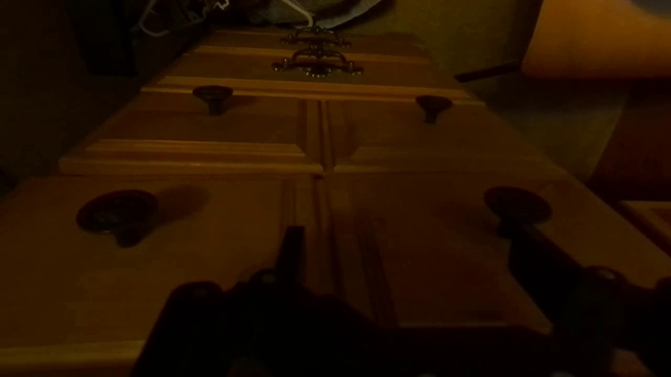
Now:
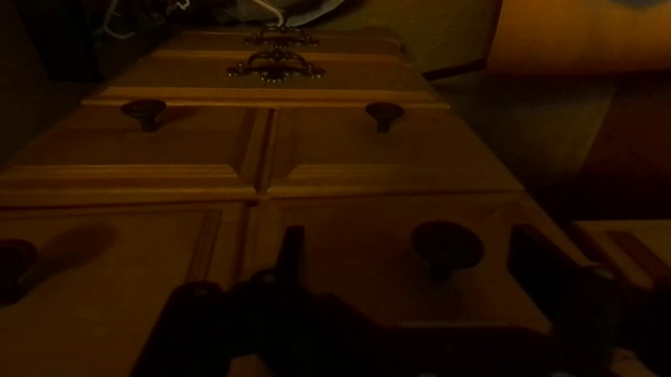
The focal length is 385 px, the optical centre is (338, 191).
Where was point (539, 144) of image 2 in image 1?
[552, 151]
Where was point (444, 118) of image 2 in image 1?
[483, 113]
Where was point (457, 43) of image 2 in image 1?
[477, 50]
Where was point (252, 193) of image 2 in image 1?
[321, 170]
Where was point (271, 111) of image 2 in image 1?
[319, 103]
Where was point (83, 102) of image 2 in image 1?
[142, 89]
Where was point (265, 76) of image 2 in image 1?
[309, 72]
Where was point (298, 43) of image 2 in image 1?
[331, 44]
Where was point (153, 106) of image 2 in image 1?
[221, 91]
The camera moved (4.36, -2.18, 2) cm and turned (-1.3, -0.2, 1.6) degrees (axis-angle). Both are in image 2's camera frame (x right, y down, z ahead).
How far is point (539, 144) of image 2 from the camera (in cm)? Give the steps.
In image 1: (552, 151)
Lens distortion: small
With the camera's turn undone = (552, 151) rotated by (1.3, 0.2, -1.6) degrees = (553, 136)
Disparity in x = 553 − 539 = 14 px
Pixels from centre = 553 − 338 = 215 px
Depth = (focal length × move right − pixels from centre × move ahead) ÷ disparity = (385 × 4.36 − 215 × 2) ÷ 14 = (1678.6 − 430) ÷ 14 = 1248.6 ÷ 14 = 89.2 cm
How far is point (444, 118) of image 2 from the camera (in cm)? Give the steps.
In image 1: (483, 113)
Lens distortion: small
With the camera's turn undone = (483, 113) rotated by (1.3, 0.2, -1.6) degrees = (483, 100)
Disparity in x = 483 − 444 = 39 px
Pixels from centre = 483 − 338 = 145 px
Depth = (focal length × move right − pixels from centre × move ahead) ÷ disparity = (385 × 4.36 − 145 × 2) ÷ 39 = (1678.6 − 290) ÷ 39 = 1388.6 ÷ 39 = 35.6 cm
